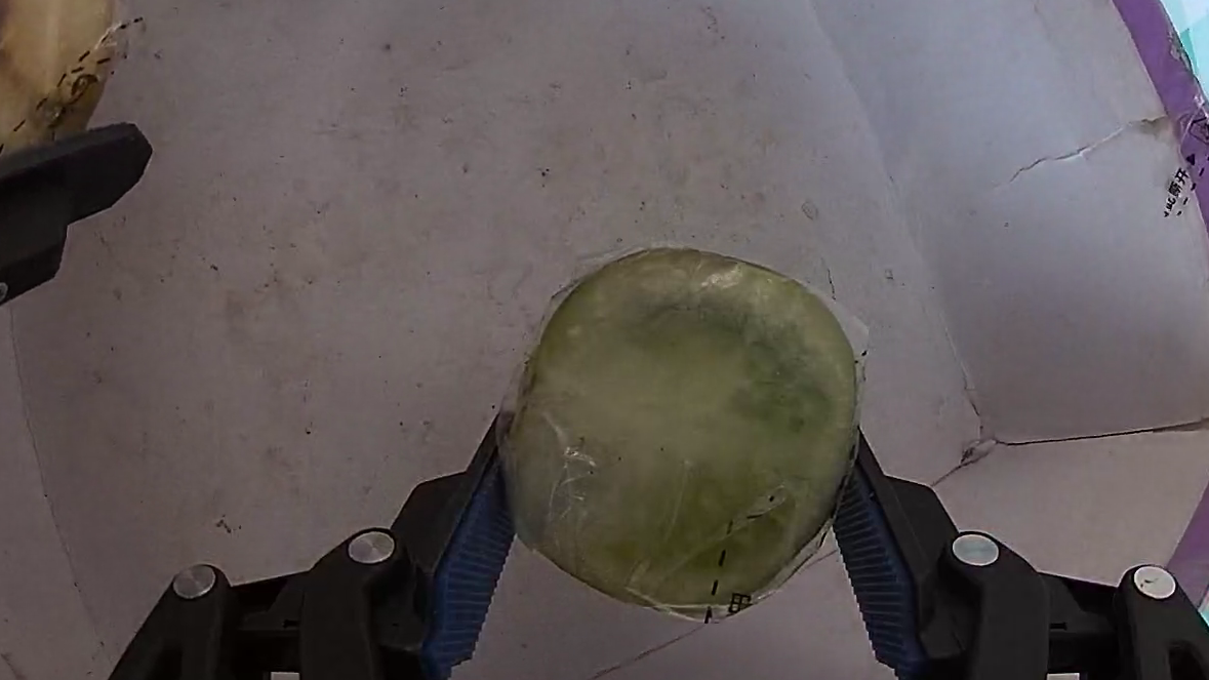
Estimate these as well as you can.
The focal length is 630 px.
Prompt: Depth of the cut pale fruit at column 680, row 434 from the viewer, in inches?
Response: 3.8

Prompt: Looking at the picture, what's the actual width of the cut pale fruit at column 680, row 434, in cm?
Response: 5.6

